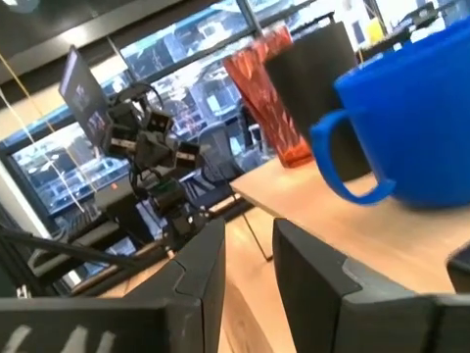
Tell me whether the mug sits left of the fingers.
No
how far in front of the tool tip is the mug, along the approach
I need it in mm.
About 62 mm
Up or down in the image to point at the mug?
Up
